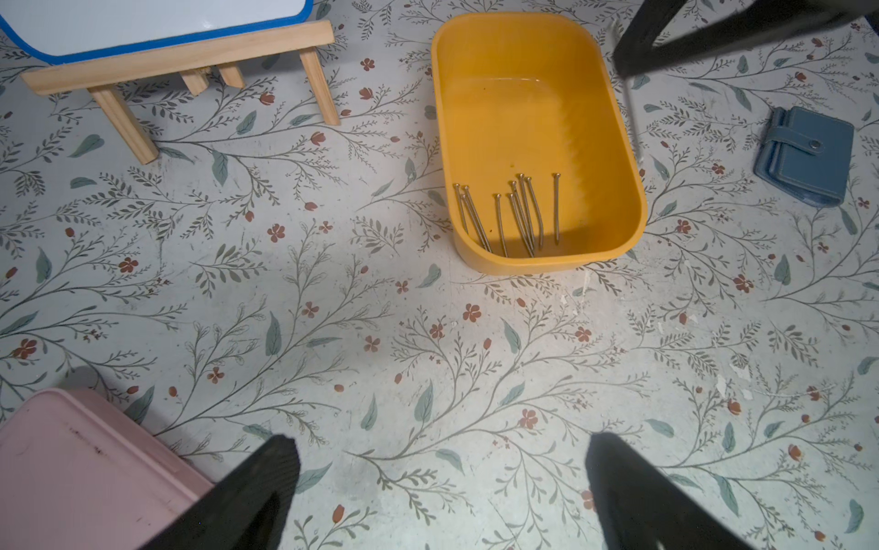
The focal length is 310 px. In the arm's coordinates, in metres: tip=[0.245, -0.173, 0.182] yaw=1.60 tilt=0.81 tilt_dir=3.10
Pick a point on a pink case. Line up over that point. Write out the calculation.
Pink case: pixel (96, 486)
Where the gripper would land: (425, 411)
Gap right in the picture ≈ -0.218 m
Gap up in the picture ≈ -0.040 m
Picture right, in the arm's axes = (cos(yaw), sin(yaw)) = (cos(1.60), sin(1.60)) = (-0.029, 1.000)
Picture up, in the arm's axes = (-sin(yaw), cos(yaw)) = (-1.000, -0.029)
Move = gap right × picture right + gap up × picture up = -0.218 × (-0.029, 1.000) + (-0.040) × (-1.000, -0.029) = (0.046, -0.217) m
Target = tip + move = (0.245, -0.173) + (0.046, -0.217) = (0.291, -0.390) m
Length of the move = √(0.046² + (-0.217)²) = 0.222 m
Lined up before the move (within 0.02 m)? 0.222 ≥ 0.02, so no
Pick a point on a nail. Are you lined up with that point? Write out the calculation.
Nail: pixel (496, 193)
Where the gripper would land: (425, 411)
Gap right in the picture ≈ 0.070 m
Gap up in the picture ≈ 0.194 m
Picture right, in the arm's axes = (cos(yaw), sin(yaw)) = (cos(1.60), sin(1.60)) = (-0.029, 1.000)
Picture up, in the arm's axes = (-sin(yaw), cos(yaw)) = (-1.000, -0.029)
Move = gap right × picture right + gap up × picture up = 0.070 × (-0.029, 1.000) + 0.194 × (-1.000, -0.029) = (-0.196, 0.064) m
Target = tip + move = (0.245, -0.173) + (-0.196, 0.064) = (0.049, -0.109) m
Length of the move = √((-0.196)² + 0.064²) = 0.206 m
Lined up (within 0.02 m)? 0.206 ≥ 0.02, so no
